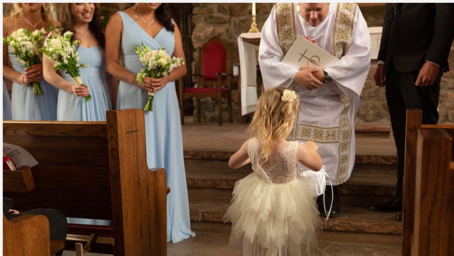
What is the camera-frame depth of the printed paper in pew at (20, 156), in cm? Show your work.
Opposite edges: (5, 143), (30, 167)
True size across the line of sight: about 17.1 cm
Apparent size = sqrt((30 - 5)^2 + (167 - 143)^2) = 35 px
Focal length: about 520 px
Depth = focal length * true size / apparent size = 520 * 17.1 / 35 = 254.1 cm
